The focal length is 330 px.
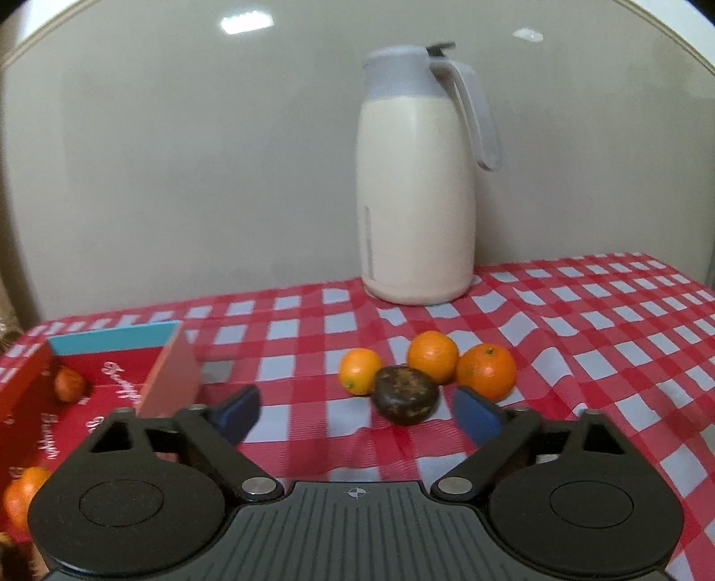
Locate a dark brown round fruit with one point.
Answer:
(405,393)

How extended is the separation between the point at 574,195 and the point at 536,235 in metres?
0.102

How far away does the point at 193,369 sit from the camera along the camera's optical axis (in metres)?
0.237

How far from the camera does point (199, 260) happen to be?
435 millimetres

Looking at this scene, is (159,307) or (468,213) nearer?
(468,213)

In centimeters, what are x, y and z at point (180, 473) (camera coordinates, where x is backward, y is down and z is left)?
(-6.0, 3.6, 3.9)

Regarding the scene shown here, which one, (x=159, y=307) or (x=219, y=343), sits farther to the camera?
(x=159, y=307)

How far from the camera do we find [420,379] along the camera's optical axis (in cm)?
20.7

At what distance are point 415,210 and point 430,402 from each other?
0.177m

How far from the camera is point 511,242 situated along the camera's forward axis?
1.510 feet

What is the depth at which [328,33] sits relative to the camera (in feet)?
1.043

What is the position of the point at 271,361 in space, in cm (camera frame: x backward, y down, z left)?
(-27.6, 4.5, 7.2)

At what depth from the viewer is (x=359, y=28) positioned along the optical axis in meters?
0.317

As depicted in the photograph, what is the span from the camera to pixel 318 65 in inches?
13.32

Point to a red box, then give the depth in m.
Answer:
[103,397], 0.227 m

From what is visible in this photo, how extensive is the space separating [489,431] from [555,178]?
476 millimetres

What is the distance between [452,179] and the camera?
0.940 ft

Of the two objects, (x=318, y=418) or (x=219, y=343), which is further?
(x=219, y=343)

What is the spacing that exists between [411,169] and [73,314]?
59.4 cm
